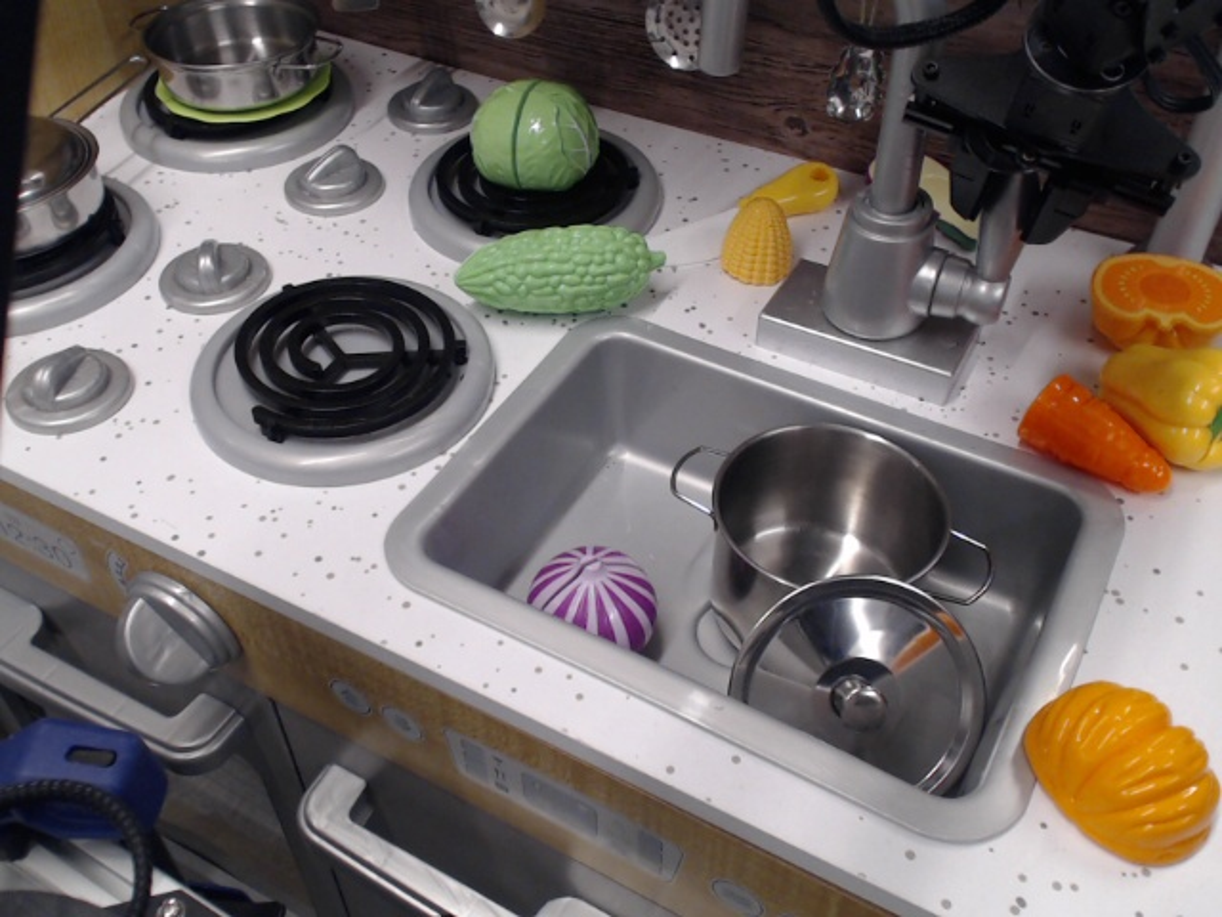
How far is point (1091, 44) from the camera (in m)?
0.35
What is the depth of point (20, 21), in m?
0.12
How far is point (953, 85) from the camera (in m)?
0.42
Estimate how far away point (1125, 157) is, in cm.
40.6
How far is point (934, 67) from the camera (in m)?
0.42
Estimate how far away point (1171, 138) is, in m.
0.41
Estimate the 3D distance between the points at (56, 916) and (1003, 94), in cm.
38.5
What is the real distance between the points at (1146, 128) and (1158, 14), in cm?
9.2
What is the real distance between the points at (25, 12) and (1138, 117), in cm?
38.8
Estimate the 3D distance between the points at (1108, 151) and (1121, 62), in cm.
4.8
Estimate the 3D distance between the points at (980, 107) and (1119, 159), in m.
0.05
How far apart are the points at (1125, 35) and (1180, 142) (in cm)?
7.7
